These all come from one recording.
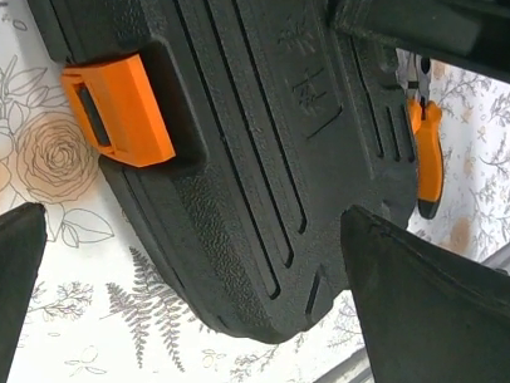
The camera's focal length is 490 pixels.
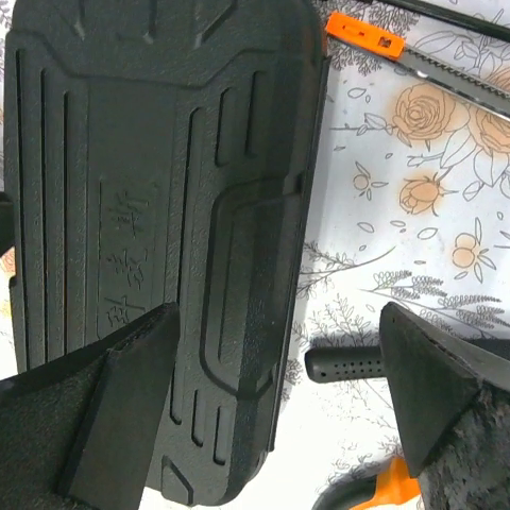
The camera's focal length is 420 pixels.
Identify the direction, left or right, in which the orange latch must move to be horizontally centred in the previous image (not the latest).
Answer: right
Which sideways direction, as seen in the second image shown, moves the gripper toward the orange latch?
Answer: right
